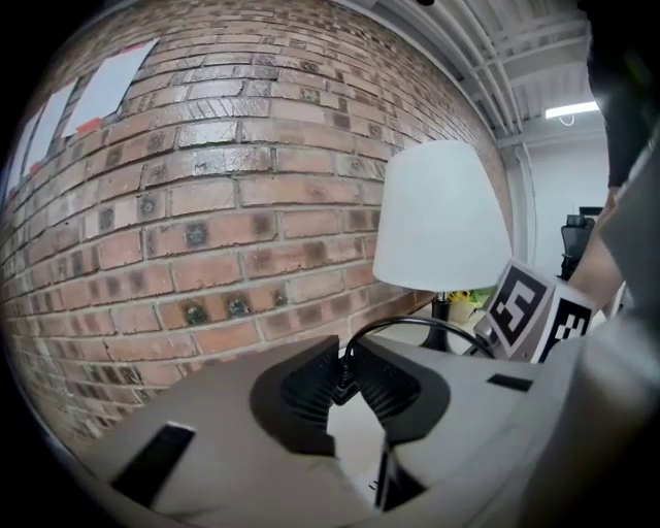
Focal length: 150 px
Prompt: Between pixel column 363, row 178 and pixel column 300, row 302, how far is it? (in centimeters) Tell me briefly.
Response: roughly 29.5 centimetres

Prompt: Can you tell how far pixel column 398, row 237 is from the camera? (in centimeters) Tell me briefly.
Response: Close to 17.4 centimetres.

Prompt: Let me know the depth of pixel column 239, row 329. (in centimeters) Tell me briefly.
Response: 23.0 centimetres.

Prompt: Give the depth of pixel column 300, row 302 relative to the camera. (in centimeters) Tell me briefly.
Response: Somewhere near 28.1 centimetres.

Prompt: What's the depth of pixel column 449, row 236 in this frame? (in centimeters) Tell me briefly.
Response: Its depth is about 13.6 centimetres.

Prompt: Find which of pixel column 286, row 209 and pixel column 363, row 178 lies farther from the camera. Tell me briefly.
Response: Probably pixel column 363, row 178.

Prompt: How far is it from pixel column 403, row 202 over to pixel column 398, row 237? (in centimeters) Tell me briefly.
Response: Somewhere around 4.2 centimetres.

Prompt: Distance of pixel column 403, row 202 from the lens? (in centimeters) Tell me briefly.
Response: Pixel column 403, row 202 sits about 16.8 centimetres away.

